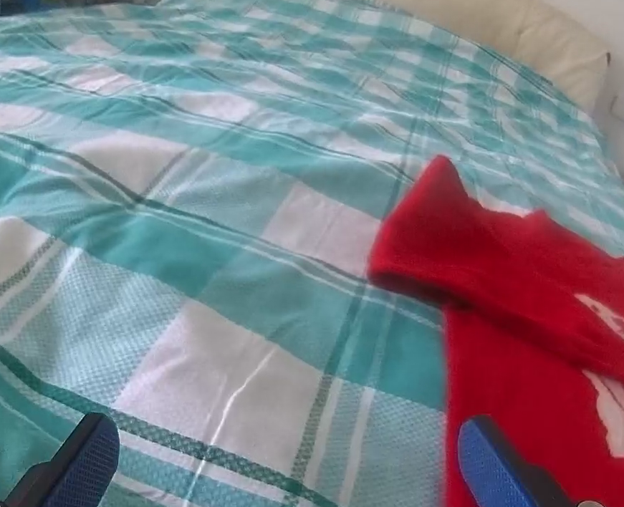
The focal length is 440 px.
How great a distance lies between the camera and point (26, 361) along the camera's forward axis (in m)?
0.162

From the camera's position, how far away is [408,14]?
1359mm

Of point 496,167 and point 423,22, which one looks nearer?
point 496,167

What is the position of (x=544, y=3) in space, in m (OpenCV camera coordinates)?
(0.940, -1.027, 1.398)

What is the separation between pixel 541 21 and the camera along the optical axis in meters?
1.376

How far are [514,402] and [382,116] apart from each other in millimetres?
527

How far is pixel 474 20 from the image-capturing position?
142.3cm

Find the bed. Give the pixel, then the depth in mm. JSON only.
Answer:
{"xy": [149, 248], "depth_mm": 243}

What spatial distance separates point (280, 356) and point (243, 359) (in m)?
0.020

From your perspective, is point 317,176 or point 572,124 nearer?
point 317,176

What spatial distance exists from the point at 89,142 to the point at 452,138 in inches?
22.72

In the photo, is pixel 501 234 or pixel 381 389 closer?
pixel 381 389

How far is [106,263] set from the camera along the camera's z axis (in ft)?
0.726

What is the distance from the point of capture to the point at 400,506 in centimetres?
15.6

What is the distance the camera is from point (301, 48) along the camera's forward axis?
110.5 cm

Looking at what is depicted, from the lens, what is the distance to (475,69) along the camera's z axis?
4.329 feet

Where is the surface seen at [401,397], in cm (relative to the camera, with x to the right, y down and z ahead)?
(4.6, 7.2, 21.2)

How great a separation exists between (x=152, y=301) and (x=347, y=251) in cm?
15.1
